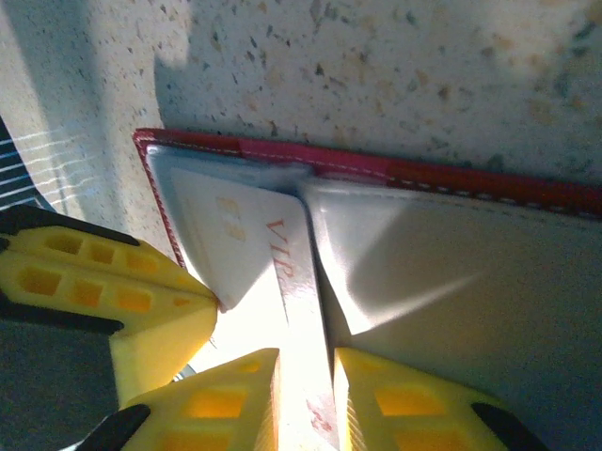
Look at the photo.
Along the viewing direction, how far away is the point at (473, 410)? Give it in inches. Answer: 2.4 inches
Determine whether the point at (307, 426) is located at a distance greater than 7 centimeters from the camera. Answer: Yes
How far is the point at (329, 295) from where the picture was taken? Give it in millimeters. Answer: 85 millimeters
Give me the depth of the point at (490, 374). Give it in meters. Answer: 0.065 meters
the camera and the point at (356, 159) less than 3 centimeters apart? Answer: No
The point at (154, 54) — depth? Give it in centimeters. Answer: 10.9 centimeters
